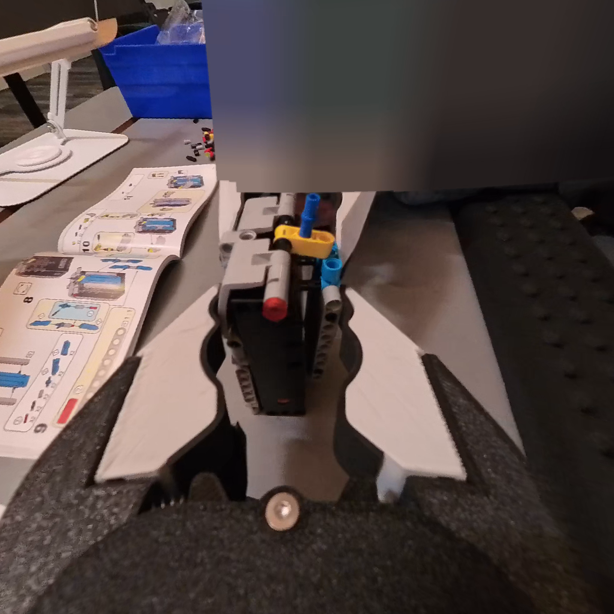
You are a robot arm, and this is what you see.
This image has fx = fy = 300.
which one is more distant the spot at pixel (71, 20) or the spot at pixel (109, 350)
A) the spot at pixel (71, 20)
B) the spot at pixel (109, 350)
A
Which one is more in the foreground, the spot at pixel (514, 474) or the spot at pixel (79, 406)?
A) the spot at pixel (514, 474)
B) the spot at pixel (79, 406)
A
Depth-wise, the spot at pixel (598, 564) or the spot at pixel (19, 502): which comes first?
A) the spot at pixel (19, 502)
B) the spot at pixel (598, 564)
A
